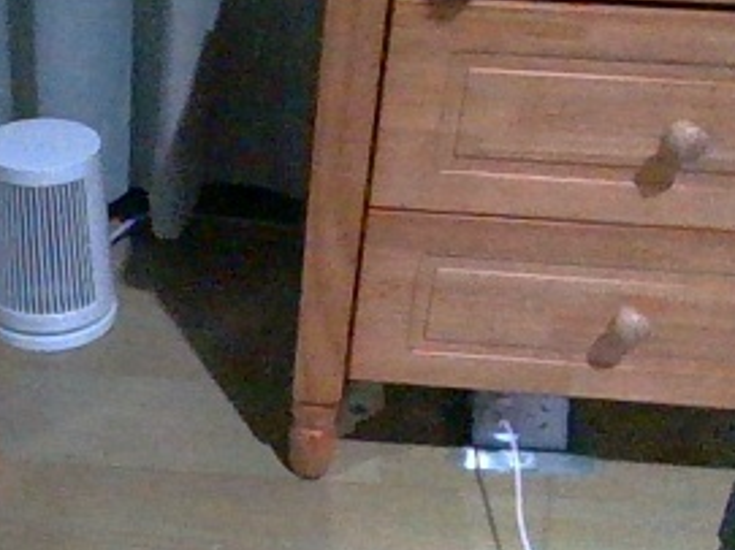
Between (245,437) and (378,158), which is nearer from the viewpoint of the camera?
(378,158)

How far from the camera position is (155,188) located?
3.483 feet

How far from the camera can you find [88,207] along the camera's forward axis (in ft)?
3.011

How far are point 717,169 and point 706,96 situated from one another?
0.053 metres

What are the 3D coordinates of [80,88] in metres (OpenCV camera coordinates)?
(-0.272, -0.177, 0.997)

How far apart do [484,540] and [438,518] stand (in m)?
0.039

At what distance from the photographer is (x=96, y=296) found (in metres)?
0.964

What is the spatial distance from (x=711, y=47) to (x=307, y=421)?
1.273ft

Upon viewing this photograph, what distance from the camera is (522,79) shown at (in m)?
0.703

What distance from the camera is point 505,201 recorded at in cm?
75.0

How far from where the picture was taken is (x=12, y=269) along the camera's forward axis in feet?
2.995

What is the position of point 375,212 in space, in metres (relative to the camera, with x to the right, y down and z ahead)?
(0.003, -0.043, 0.755)

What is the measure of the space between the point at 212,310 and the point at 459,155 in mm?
413

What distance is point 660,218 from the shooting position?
75.7cm

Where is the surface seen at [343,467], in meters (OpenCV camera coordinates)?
(-0.022, 0.158, 0.899)

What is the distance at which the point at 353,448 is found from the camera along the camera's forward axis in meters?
0.920

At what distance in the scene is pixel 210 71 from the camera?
1030mm

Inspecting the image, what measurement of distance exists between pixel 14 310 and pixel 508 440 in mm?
442

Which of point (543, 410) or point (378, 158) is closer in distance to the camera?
point (378, 158)

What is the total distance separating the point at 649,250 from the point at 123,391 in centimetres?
46.1
